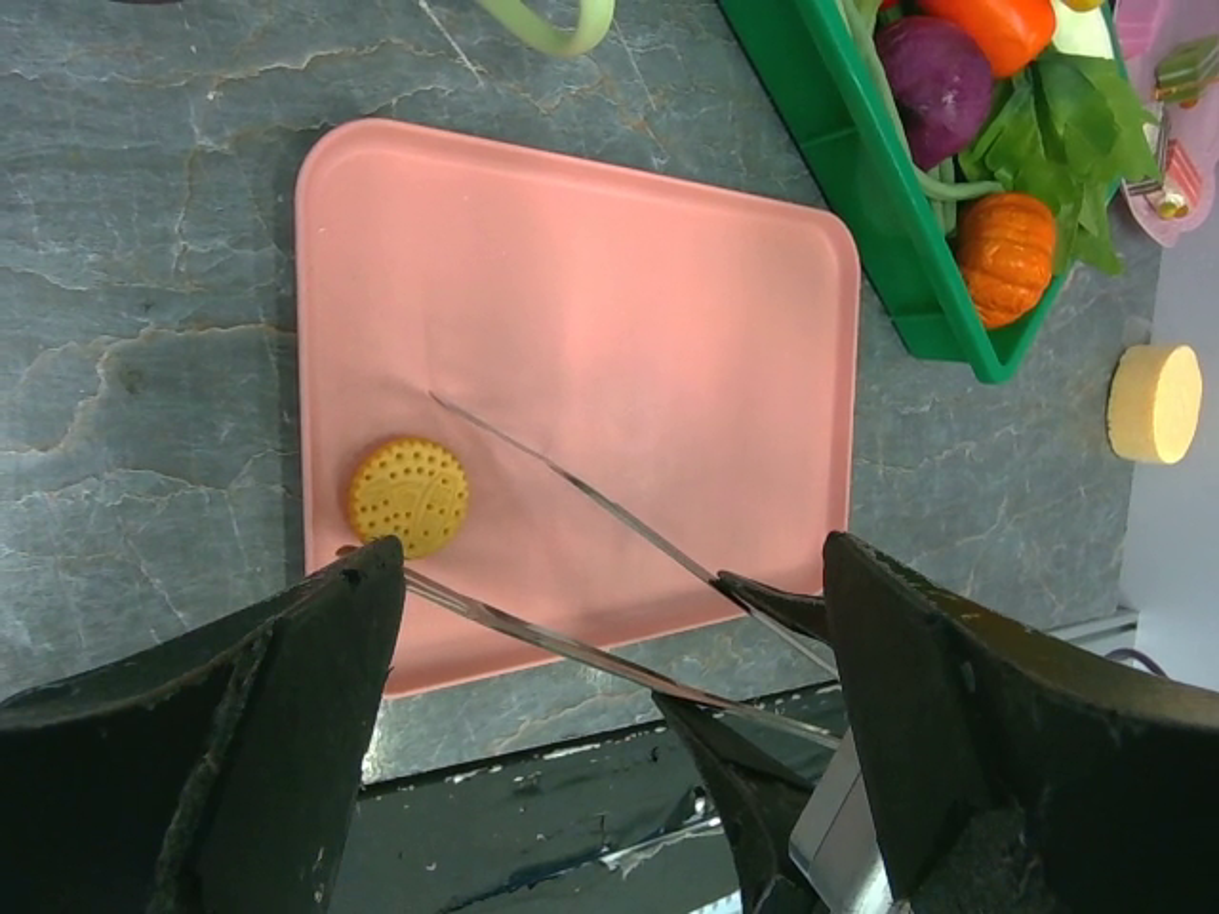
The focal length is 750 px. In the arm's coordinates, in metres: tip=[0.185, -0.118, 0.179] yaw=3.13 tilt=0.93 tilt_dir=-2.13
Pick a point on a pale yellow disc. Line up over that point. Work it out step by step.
Pale yellow disc: pixel (408, 494)
Spot straight below the gripper: (371, 476)
Offset right in the image ≈ 0.013 m
Offset up in the image ≈ -0.008 m
Image right, in the arm's axes = (cos(yaw), sin(yaw)) = (cos(3.13), sin(3.13)) = (-1.000, 0.012)
Image up, in the arm's axes = (-sin(yaw), cos(yaw)) = (-0.012, -1.000)
Move = offset right × image right + offset up × image up = 0.013 × (-1.000, 0.012) + (-0.008) × (-0.012, -1.000) = (-0.013, 0.008) m
Target = tip + move = (0.185, -0.118) + (-0.013, 0.008) = (0.172, -0.110) m
Distance to move = √((-0.013)² + 0.008²) = 0.015 m
Lined up before the move (within 0.02 m)? 0.015 < 0.02, so yes
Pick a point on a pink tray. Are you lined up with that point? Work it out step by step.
Pink tray: pixel (654, 328)
Spot straight below the gripper: (371, 476)
Offset right in the image ≈ 0.142 m
Offset up in the image ≈ 0.061 m
Image right, in the arm's axes = (cos(yaw), sin(yaw)) = (cos(3.13), sin(3.13)) = (-1.000, 0.012)
Image up, in the arm's axes = (-sin(yaw), cos(yaw)) = (-0.012, -1.000)
Move = offset right × image right + offset up × image up = 0.142 × (-1.000, 0.012) + 0.061 × (-0.012, -1.000) = (-0.143, -0.059) m
Target = tip + move = (0.185, -0.118) + (-0.143, -0.059) = (0.042, -0.177) m
Distance to move = √((-0.143)² + (-0.059)²) = 0.155 m
Lined up (within 0.02 m)? 0.155 ≥ 0.02, so no
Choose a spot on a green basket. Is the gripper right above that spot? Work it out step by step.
Green basket: pixel (797, 42)
Spot straight below the gripper: (371, 476)
Offset right in the image ≈ 0.200 m
Offset up in the image ≈ 0.195 m
Image right, in the arm's axes = (cos(yaw), sin(yaw)) = (cos(3.13), sin(3.13)) = (-1.000, 0.012)
Image up, in the arm's axes = (-sin(yaw), cos(yaw)) = (-0.012, -1.000)
Move = offset right × image right + offset up × image up = 0.200 × (-1.000, 0.012) + 0.195 × (-0.012, -1.000) = (-0.202, -0.193) m
Target = tip + move = (0.185, -0.118) + (-0.202, -0.193) = (-0.017, -0.311) m
Distance to move = √((-0.202)² + (-0.193)²) = 0.279 m
Lined up (within 0.02 m)? 0.279 ≥ 0.02, so no
